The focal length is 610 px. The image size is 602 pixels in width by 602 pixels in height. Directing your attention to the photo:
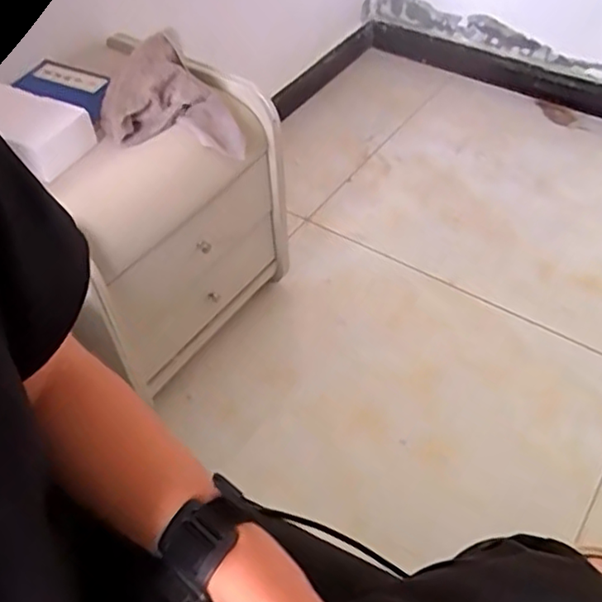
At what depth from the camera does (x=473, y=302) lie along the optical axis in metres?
1.323

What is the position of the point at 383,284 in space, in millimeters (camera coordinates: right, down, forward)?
(186, -38, 1377)

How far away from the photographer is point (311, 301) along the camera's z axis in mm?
1356

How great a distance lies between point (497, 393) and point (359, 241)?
47.1 centimetres

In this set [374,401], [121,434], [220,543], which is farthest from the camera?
[374,401]

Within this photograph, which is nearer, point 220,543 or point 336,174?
point 220,543

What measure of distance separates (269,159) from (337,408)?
473 mm

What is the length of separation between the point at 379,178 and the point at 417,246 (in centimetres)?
20.4

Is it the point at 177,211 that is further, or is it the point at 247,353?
the point at 247,353

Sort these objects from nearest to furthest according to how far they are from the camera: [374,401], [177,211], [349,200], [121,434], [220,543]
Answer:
[220,543], [121,434], [177,211], [374,401], [349,200]

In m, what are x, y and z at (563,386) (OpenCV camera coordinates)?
(0.513, 0.167, 1.191)

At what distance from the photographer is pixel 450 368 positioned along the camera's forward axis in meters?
1.230

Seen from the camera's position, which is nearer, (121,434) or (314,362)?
(121,434)

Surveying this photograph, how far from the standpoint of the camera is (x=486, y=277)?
140.1 centimetres

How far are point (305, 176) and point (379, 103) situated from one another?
0.415 meters

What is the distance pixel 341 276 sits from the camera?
1394 millimetres

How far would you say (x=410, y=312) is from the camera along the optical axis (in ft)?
4.352

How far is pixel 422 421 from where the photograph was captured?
3.707ft

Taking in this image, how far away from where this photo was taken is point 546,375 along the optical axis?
3.965ft

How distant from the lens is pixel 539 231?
58.08 inches

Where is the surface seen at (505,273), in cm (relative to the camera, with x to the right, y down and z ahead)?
(47.3, -6.4, 140.8)

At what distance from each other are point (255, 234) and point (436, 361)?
44.7 centimetres

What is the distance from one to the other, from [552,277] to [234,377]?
759mm
